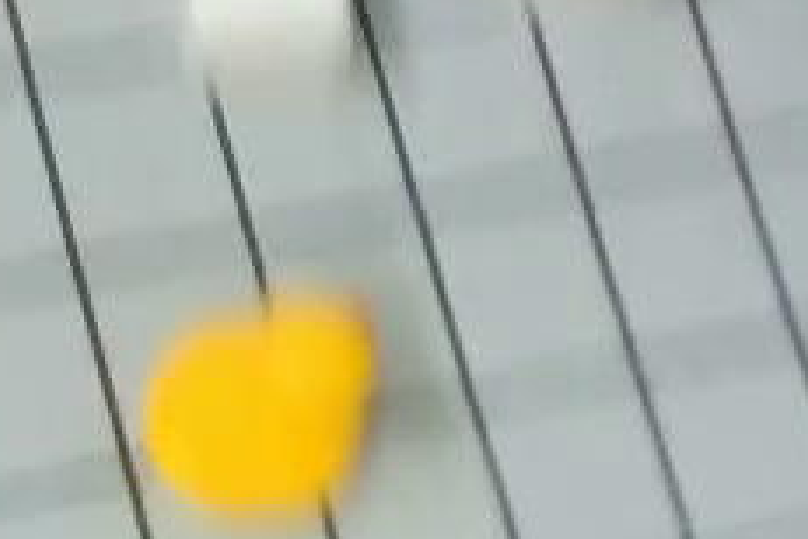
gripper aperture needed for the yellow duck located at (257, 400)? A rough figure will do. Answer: 5 cm.
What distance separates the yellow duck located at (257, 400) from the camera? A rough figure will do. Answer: 43 cm.
